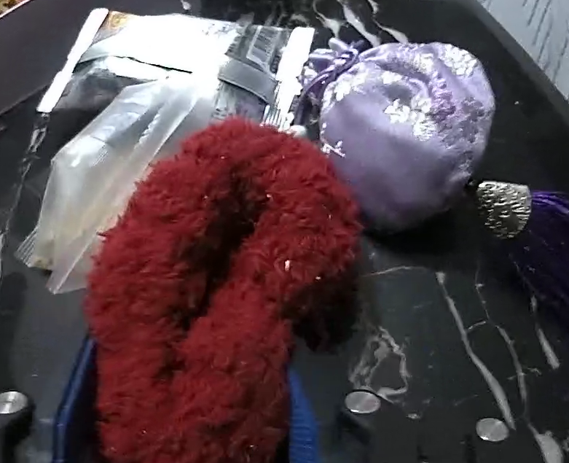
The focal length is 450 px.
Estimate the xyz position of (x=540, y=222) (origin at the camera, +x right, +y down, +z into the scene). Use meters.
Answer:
(0.077, -0.001, 0.117)

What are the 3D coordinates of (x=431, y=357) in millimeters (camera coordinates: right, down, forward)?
(45, 37, 126)

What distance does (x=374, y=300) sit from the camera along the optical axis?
0.139 m

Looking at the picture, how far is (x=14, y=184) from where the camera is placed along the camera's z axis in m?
0.199

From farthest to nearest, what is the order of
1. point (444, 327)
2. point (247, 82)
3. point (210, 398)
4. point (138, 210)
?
point (247, 82)
point (444, 327)
point (138, 210)
point (210, 398)

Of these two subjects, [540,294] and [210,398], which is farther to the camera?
[540,294]

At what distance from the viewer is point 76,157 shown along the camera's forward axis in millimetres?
132

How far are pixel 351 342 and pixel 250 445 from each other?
0.051 m

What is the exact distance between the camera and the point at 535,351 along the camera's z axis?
0.120m

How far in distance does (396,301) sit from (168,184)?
78 mm

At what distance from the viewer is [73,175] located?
131mm

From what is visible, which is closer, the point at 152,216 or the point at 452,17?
the point at 152,216

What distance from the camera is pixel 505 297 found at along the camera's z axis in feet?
0.432

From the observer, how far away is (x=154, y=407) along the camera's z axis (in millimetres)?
88

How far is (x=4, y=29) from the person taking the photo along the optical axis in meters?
0.206

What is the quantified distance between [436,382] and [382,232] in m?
0.053

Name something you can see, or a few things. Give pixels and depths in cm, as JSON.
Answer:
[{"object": "purple silk pouch", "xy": [406, 128], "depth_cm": 12.9}]

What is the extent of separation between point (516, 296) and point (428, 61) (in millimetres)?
78
